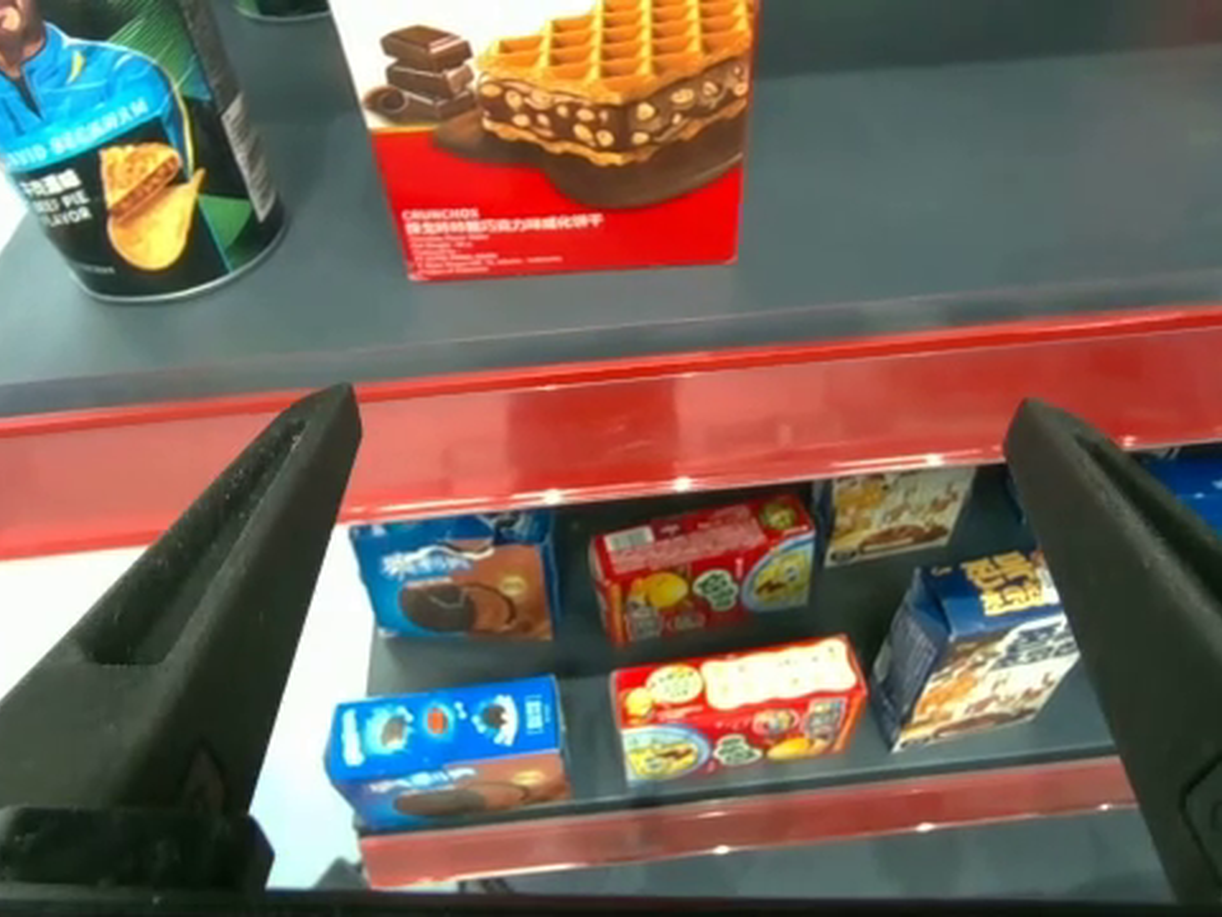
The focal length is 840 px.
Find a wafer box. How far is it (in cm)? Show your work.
Location: (551, 105)
Endpoints: (372, 140), (744, 140)
Size in pixels = 744 - 372 = 372 px
Real size ≈ 9.4 cm
Depth = focal length · real size / size in pixels = 840 · 9.4 / 372 = 21.2 cm
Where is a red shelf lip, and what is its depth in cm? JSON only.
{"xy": [981, 798], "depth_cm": 54.9}
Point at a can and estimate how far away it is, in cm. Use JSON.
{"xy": [92, 90], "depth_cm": 19.5}
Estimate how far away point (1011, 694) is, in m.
0.512
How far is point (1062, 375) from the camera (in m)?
0.230
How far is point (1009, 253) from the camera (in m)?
0.242
